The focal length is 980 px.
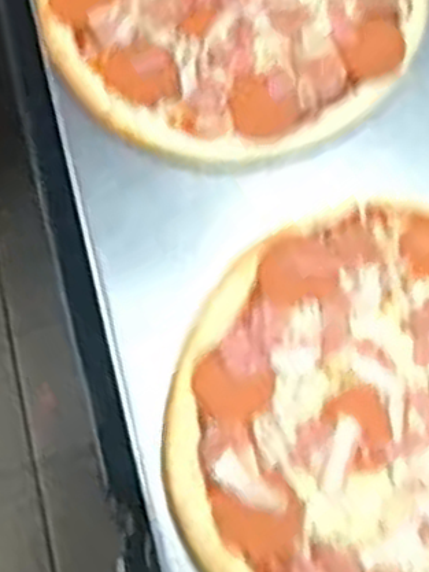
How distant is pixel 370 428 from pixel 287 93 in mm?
220

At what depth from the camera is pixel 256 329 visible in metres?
0.554

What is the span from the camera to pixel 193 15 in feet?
2.067

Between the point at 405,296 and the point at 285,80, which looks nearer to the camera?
the point at 405,296

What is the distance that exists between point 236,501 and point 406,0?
35.0cm

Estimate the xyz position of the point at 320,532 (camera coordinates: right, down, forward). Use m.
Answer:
(0.055, 0.127, 0.524)

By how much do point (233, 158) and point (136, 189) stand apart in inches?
2.58

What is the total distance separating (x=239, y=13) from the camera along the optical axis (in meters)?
0.632

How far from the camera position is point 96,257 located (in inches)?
23.65

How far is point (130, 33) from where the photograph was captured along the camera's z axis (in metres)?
0.628

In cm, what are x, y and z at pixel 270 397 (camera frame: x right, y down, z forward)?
(3.1, 6.0, 54.4)

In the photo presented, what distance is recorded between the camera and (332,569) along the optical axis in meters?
0.511

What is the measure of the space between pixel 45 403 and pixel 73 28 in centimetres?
97.4

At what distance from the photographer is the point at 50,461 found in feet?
4.937

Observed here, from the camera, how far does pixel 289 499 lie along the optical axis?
0.531 metres

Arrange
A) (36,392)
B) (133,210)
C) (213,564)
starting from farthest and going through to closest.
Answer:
(36,392)
(133,210)
(213,564)

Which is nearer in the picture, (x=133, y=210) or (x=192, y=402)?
(x=192, y=402)

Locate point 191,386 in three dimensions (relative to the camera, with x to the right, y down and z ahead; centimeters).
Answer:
(-1.3, 5.5, 54.8)

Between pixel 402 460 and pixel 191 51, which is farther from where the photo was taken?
pixel 191 51

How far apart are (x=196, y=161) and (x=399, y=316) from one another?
0.534 feet

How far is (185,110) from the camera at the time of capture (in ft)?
2.027

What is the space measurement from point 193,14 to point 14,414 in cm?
101.7

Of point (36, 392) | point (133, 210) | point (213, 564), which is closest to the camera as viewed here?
point (213, 564)
